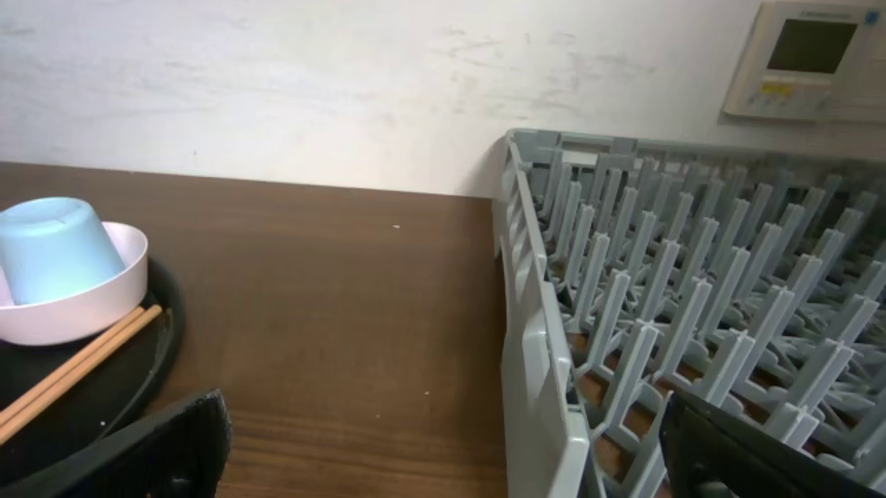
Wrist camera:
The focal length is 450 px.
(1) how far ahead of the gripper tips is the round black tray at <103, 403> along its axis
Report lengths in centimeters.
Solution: 15.0 centimeters
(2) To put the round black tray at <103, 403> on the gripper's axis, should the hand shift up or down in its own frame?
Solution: down
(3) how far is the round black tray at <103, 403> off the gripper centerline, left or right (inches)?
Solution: left 8.8 inches
